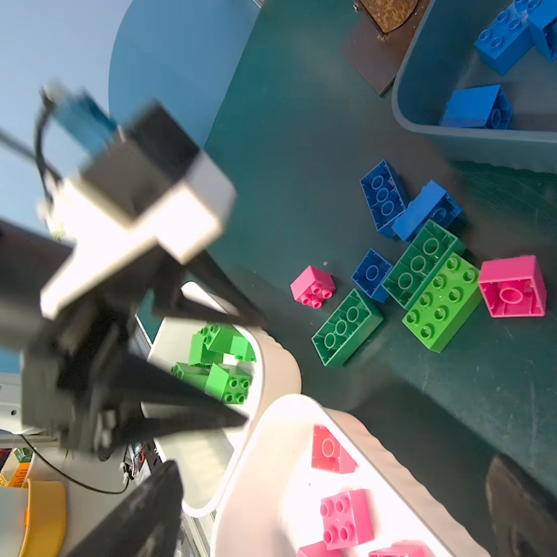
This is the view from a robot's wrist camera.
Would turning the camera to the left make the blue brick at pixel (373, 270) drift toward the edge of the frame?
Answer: Yes.
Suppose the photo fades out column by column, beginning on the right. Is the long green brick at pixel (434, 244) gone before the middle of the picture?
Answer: Yes.
